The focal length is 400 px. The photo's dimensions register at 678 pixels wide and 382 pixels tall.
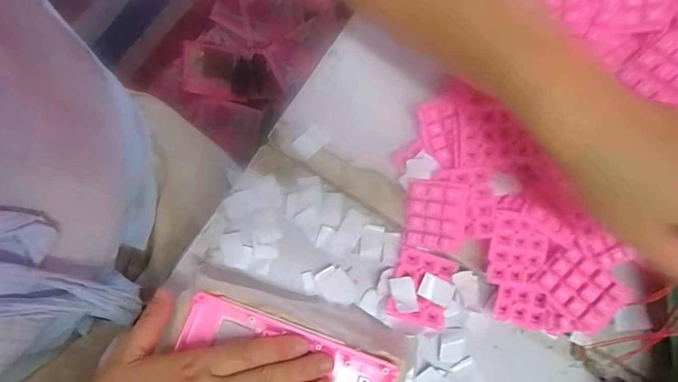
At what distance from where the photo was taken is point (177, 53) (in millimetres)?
1007

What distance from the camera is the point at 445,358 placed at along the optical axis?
336 mm

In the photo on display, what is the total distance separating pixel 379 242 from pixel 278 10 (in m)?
0.878

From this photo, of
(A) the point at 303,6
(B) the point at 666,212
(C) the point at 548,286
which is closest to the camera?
(B) the point at 666,212

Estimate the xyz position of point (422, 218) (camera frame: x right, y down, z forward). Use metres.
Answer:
(0.071, 0.023, 0.342)

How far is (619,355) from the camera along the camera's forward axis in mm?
330

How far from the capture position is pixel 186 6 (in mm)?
1004

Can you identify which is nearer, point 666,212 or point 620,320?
point 666,212

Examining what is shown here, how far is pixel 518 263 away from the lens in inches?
12.97

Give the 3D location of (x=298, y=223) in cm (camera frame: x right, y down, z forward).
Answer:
(-3.7, 2.9, 35.7)

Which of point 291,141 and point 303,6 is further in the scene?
point 303,6

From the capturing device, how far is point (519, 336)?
343 millimetres

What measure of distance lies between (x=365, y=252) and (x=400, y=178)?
0.239 feet

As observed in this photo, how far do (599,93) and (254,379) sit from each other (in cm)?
27.6

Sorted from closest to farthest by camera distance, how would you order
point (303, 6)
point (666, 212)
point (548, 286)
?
point (666, 212) → point (548, 286) → point (303, 6)

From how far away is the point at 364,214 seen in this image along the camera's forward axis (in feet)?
1.182

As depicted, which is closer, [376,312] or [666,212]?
[666,212]

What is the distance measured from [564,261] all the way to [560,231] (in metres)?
0.025

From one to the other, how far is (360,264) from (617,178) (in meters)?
0.203

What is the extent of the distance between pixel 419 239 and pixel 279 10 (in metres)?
0.893

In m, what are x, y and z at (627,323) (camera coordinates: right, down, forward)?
(0.247, 0.114, 0.341)

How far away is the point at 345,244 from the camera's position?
354mm

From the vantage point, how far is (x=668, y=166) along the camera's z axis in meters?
0.201
